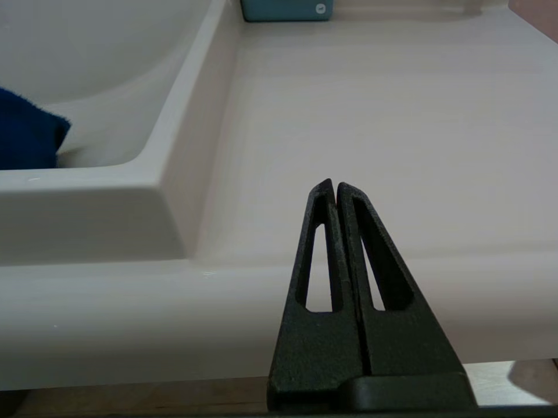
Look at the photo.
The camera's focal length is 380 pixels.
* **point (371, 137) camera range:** 29.1 centimeters
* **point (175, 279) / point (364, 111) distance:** 21.3 centimeters
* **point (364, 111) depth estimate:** 32.0 centimeters
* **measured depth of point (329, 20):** 47.8 centimeters
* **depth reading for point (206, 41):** 31.2 centimeters
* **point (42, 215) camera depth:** 19.1 centimeters
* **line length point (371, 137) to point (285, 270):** 14.6 centimeters
